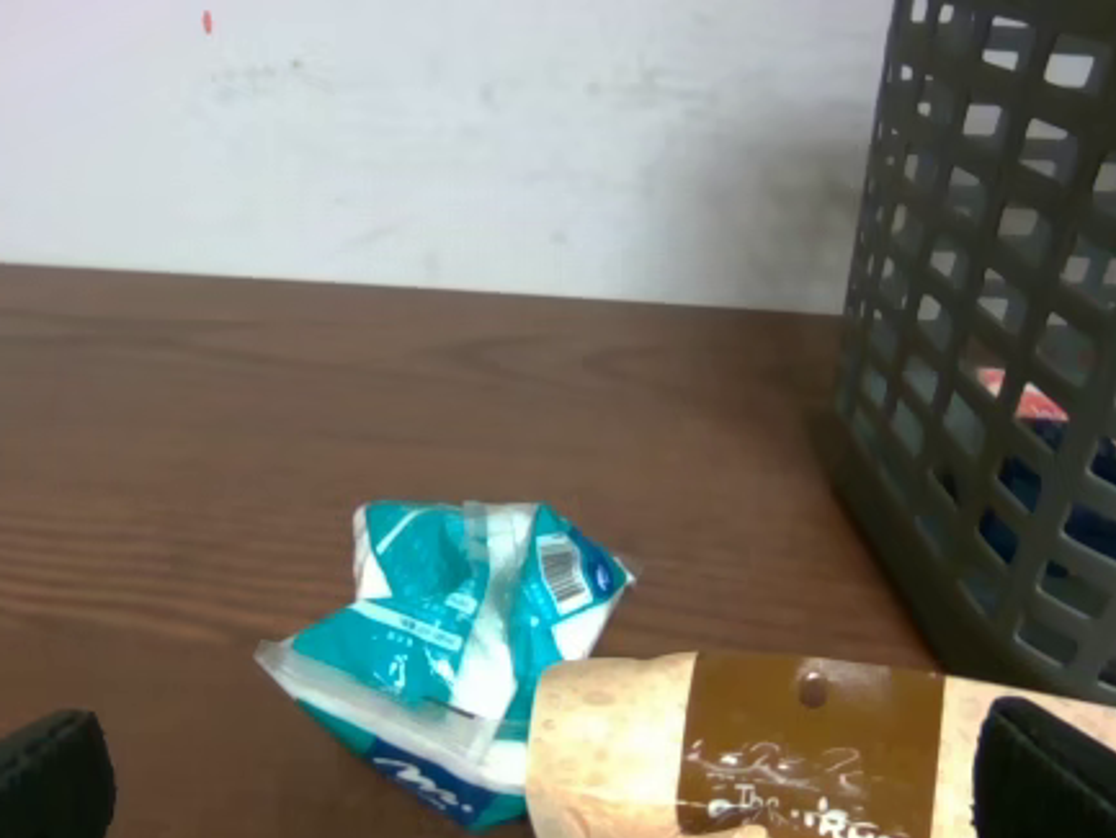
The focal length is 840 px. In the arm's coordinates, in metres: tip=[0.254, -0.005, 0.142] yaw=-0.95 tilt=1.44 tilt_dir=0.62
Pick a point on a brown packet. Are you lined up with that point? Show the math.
Brown packet: at (748, 777)
Going straight down, the gripper lands: below the image
Error right in the image ~ 0.073 m
Error up in the image ~ 0.082 m
Image right, in the arm's axes = (cos(yaw), sin(yaw)) = (cos(-0.95), sin(-0.95)) = (0.582, -0.813)
Image up, in the arm's axes = (-sin(yaw), cos(yaw)) = (0.813, 0.582)
Move = error right * image right + error up * image up = 0.073 * (0.582, -0.813) + 0.082 * (0.813, 0.582) = (0.109, -0.012) m
Goal = tip + move = (0.254, -0.005) + (0.109, -0.012) = (0.363, -0.017) m
Distance to move = sqrt(0.109**2 + (-0.012)**2) = 0.110 m
Lined up (within 0.02 m)? 0.110 >= 0.02, so no
